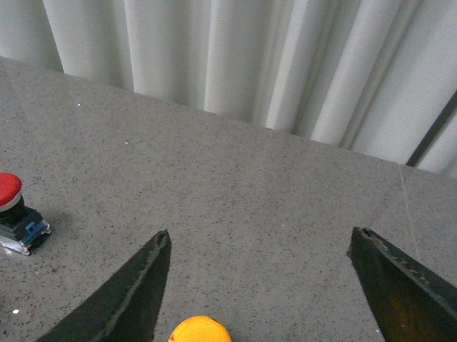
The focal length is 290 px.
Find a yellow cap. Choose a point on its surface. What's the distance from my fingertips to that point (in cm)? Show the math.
Where the fingertips would meet: pixel (251, 238), depth ≈ 10.0 cm
Yellow cap: pixel (199, 330), depth ≈ 17.1 cm
Forward = object depth − fingertip depth = 17.1 − 10.0 = 7.1 cm
Right of the fingertips ≈ -2.6 cm
Down from the fingertips ≈ 7.3 cm
Total distance = √(forward² + right² + down²) = √(7.1² + (-2.6)² + 7.3²) = 10.5 cm
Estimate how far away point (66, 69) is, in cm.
54.2
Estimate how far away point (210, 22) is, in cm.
42.4
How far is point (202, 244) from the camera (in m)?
0.306
